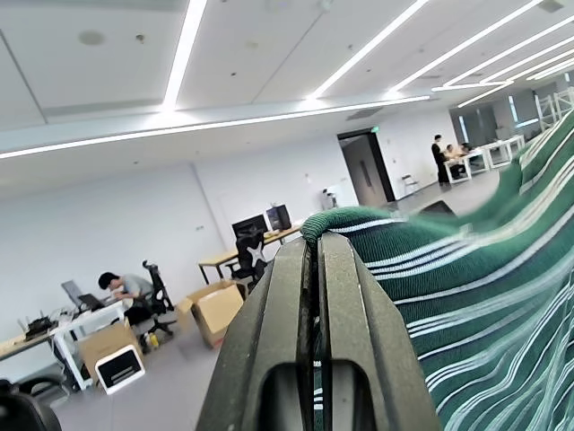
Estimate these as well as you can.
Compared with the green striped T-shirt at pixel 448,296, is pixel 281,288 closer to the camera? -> yes
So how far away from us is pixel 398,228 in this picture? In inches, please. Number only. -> 4.3
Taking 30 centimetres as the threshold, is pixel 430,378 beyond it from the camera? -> no
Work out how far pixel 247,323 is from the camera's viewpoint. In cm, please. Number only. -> 6.3
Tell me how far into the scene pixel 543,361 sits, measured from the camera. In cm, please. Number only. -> 17.0
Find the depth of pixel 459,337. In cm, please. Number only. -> 12.1
